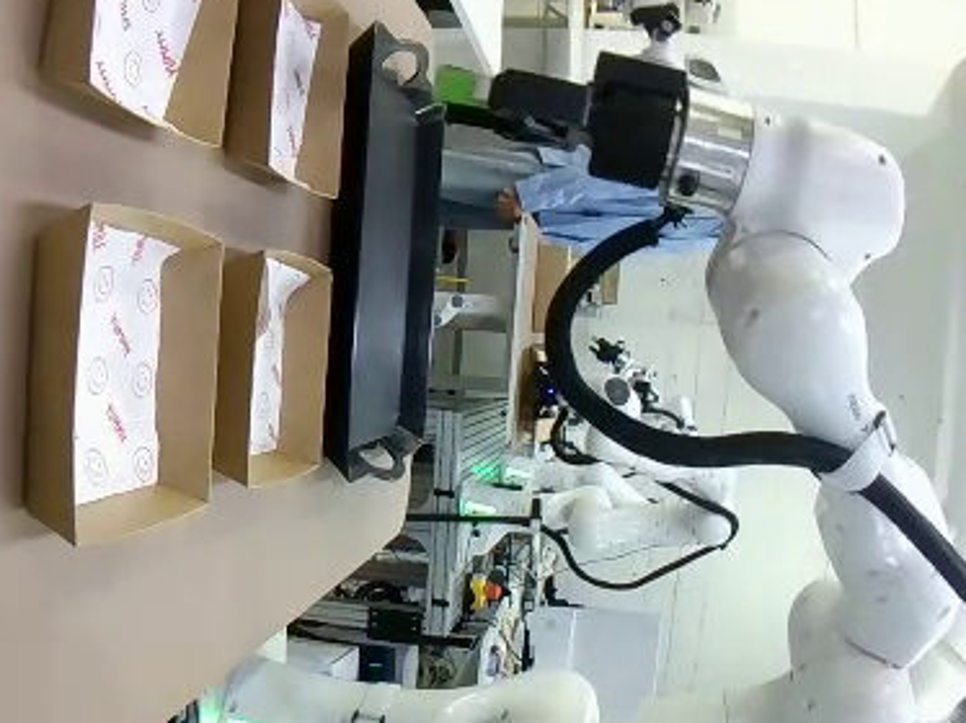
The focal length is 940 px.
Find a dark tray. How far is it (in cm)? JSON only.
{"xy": [388, 355], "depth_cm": 91.2}
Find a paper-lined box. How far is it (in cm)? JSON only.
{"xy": [125, 303], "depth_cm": 43.9}
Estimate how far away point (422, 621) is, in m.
2.63
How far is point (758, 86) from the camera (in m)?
3.90
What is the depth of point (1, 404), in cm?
35.4
